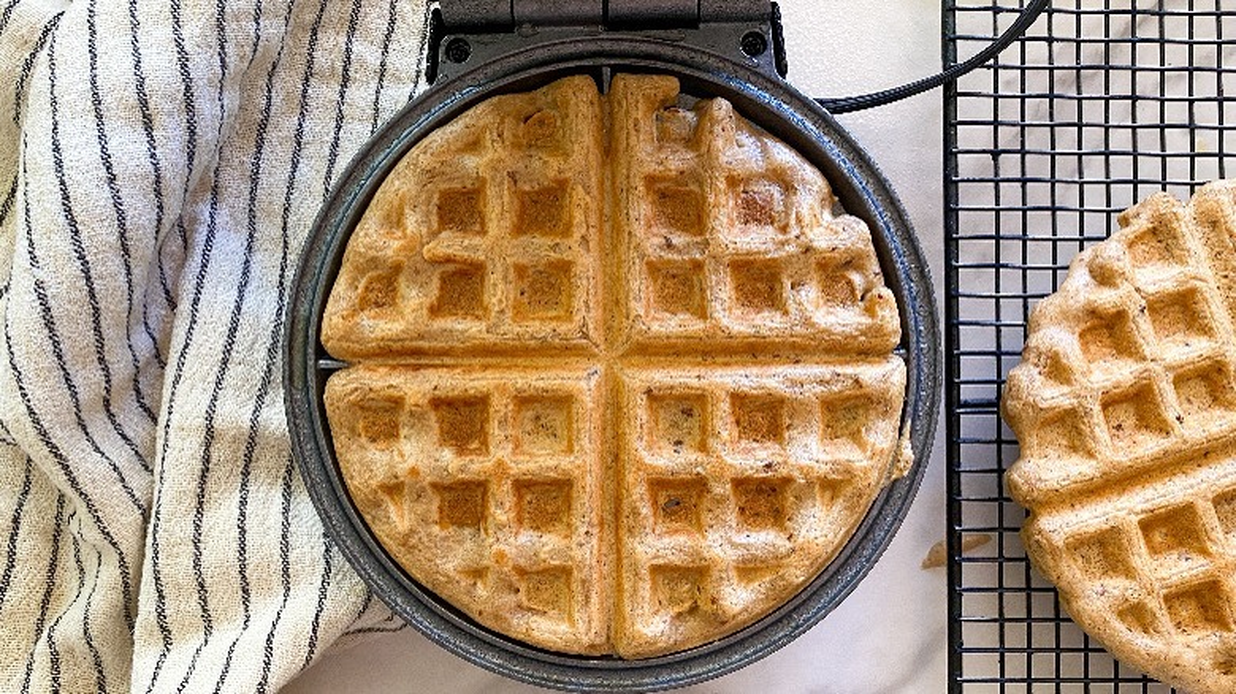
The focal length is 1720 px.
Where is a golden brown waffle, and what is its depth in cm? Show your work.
Pixel: (612, 369)
Endpoints: (384, 184), (840, 545)
Span in the image = sqrt((840 - 384)^2 + (545 - 184)^2) = 582 px
Real span: about 17.5 cm
Distance from the camera = focal length * real span / span in the image = 1720 * 17.5 / 582 = 51.7 cm
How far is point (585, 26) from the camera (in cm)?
51.4
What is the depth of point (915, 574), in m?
0.603
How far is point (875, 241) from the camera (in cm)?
52.5
